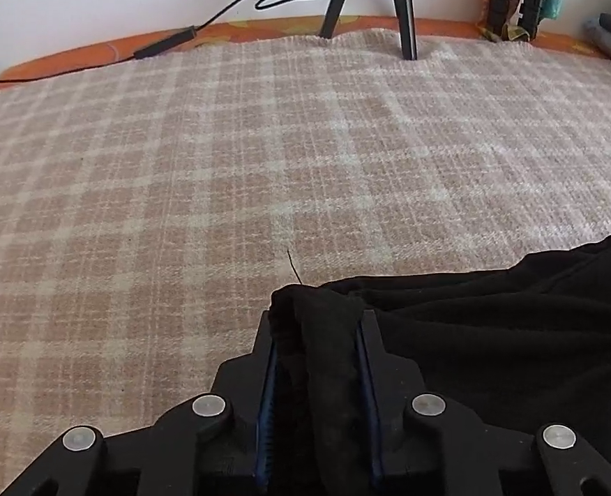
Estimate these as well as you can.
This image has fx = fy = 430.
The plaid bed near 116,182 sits 261 mm from the camera.
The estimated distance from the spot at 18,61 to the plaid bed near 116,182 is 375 mm.
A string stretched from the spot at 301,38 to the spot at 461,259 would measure 284 mm.
